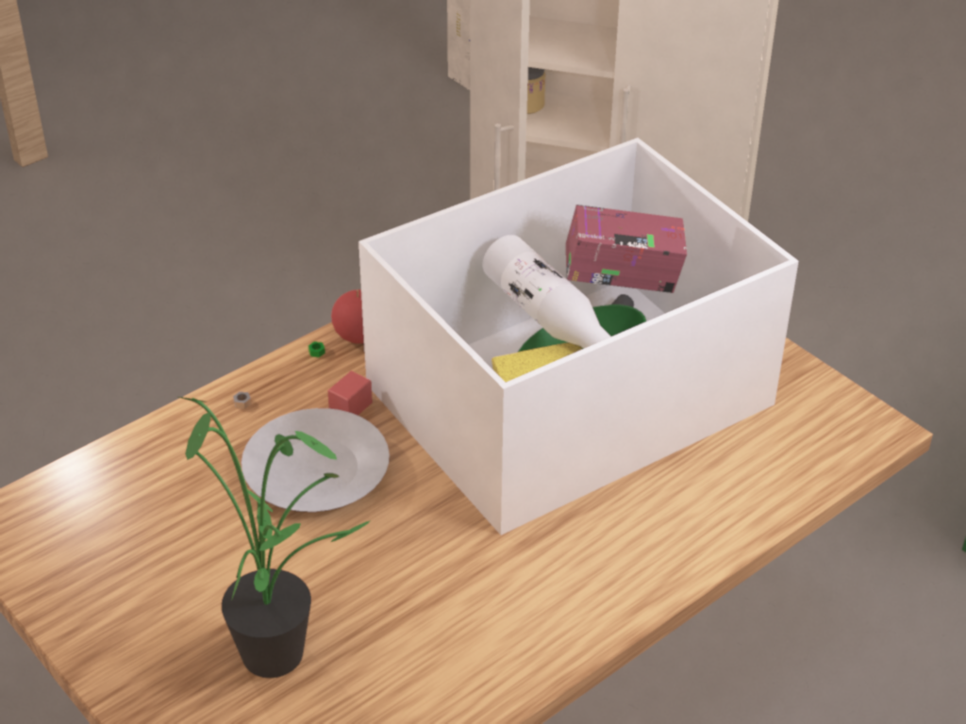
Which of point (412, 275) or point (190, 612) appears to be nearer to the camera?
point (190, 612)

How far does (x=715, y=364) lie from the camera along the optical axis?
186.3 centimetres

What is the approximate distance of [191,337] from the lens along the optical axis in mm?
3274

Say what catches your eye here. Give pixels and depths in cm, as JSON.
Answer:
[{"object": "block", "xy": [351, 394], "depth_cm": 193.5}]

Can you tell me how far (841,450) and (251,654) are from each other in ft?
2.438

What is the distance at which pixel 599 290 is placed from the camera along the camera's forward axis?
2145mm

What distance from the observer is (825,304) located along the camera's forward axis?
3.366m

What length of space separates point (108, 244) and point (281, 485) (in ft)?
5.837

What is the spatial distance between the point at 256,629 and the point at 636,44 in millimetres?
1701

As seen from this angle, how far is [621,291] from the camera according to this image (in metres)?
2.144

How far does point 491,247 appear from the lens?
1.942 m

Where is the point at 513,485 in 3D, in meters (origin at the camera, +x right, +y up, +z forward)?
(0.034, -0.136, 1.779)

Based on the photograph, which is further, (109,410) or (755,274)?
(109,410)

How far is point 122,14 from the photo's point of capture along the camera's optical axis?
4.260m

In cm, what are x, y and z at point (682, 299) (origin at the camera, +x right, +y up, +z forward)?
(25.3, 8.0, 206.2)

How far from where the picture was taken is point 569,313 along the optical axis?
1.851 m

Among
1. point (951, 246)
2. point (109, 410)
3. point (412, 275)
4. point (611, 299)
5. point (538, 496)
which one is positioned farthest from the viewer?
point (951, 246)

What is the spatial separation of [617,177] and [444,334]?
410 mm
